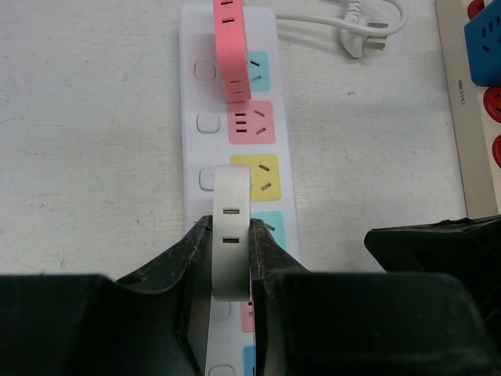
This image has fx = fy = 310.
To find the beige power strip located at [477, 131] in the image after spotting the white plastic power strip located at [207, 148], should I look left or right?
right
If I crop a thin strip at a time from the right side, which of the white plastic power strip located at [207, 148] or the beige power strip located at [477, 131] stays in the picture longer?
the white plastic power strip
